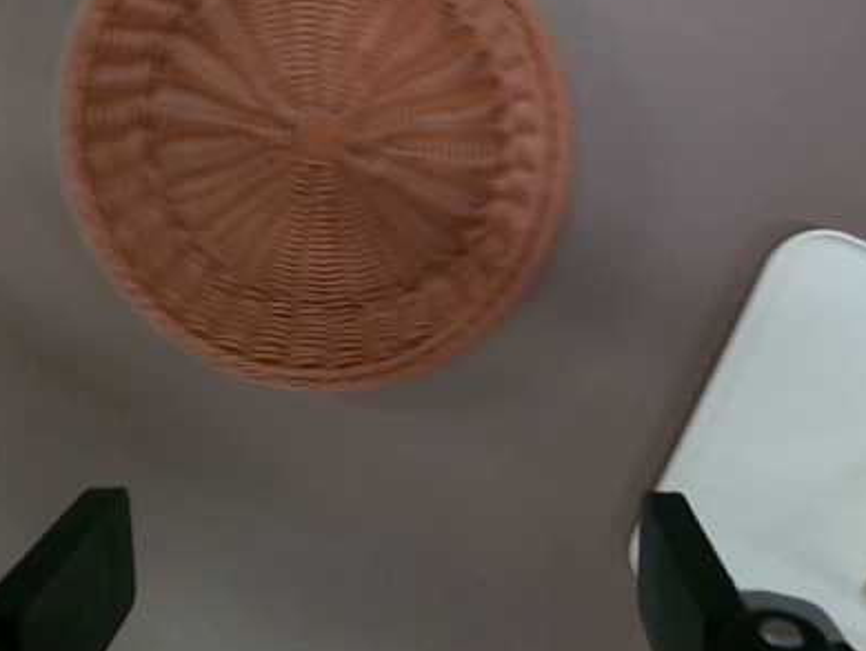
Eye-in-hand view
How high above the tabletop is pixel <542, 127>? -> Roughly 2.3 inches.
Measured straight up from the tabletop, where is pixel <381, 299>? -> Roughly 0.7 inches.
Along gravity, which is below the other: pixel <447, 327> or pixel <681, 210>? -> Pixel <681, 210>.
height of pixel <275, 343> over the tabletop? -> Roughly 1.6 inches.
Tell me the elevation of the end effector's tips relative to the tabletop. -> Roughly 15.1 inches.
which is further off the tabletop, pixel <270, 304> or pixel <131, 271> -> Pixel <131, 271>.
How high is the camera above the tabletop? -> Roughly 20.9 inches.
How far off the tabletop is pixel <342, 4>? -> Roughly 0.6 inches.
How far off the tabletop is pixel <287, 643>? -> Roughly 0.0 inches.
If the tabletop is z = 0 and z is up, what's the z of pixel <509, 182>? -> Roughly 1.1 inches.
